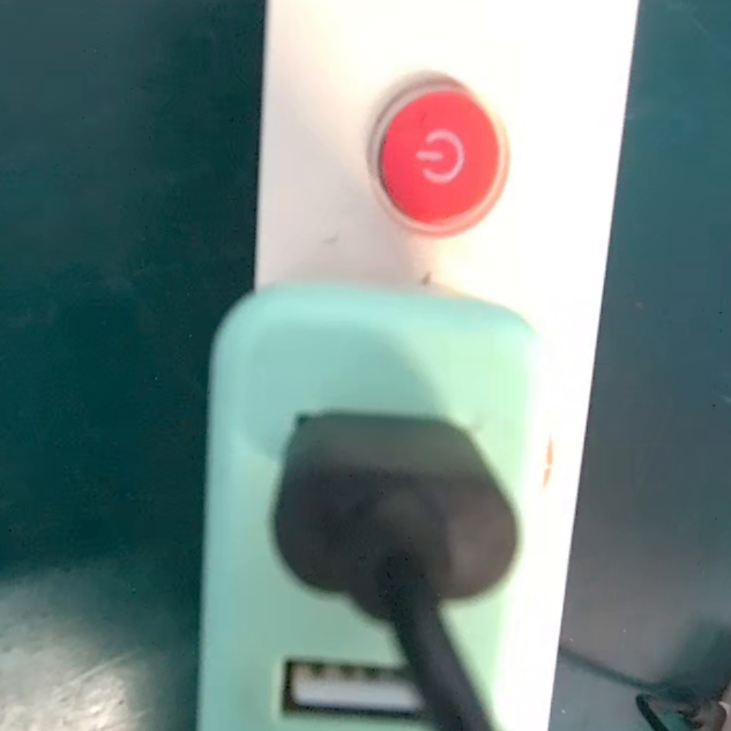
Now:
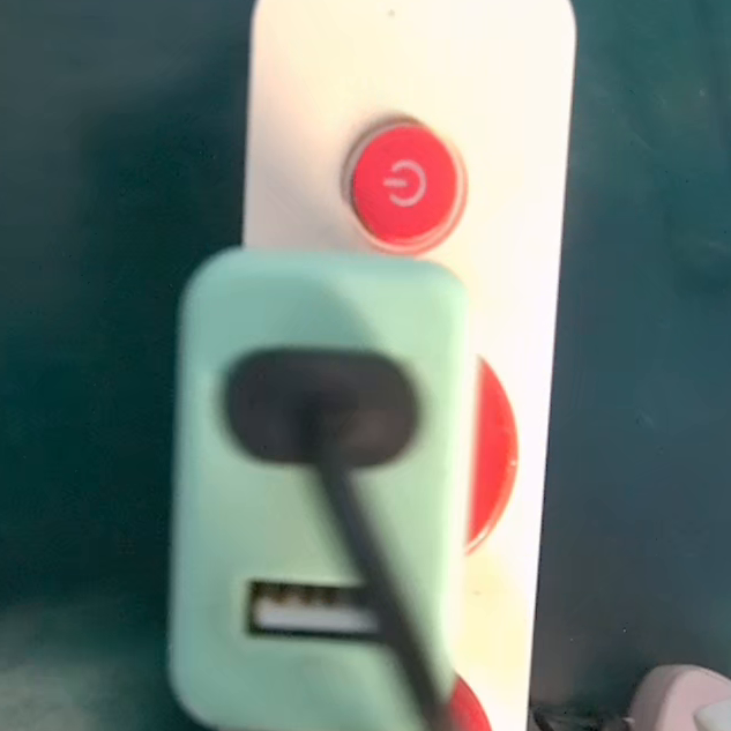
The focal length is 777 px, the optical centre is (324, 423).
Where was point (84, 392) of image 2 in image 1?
[12, 527]
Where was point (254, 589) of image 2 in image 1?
moved
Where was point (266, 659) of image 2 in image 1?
moved
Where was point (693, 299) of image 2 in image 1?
out of view
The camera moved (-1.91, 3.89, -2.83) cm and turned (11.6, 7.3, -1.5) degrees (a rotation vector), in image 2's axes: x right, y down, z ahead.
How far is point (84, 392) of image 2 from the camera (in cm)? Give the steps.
Match in image 1: (12, 527)
Lens distortion: small, but non-square pixels can throw off triangulation
Estimated depth ~ 12.8 cm
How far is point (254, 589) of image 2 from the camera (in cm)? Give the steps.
Match in image 1: it moved, so can't triangulate
Estimated depth ~ 7.2 cm
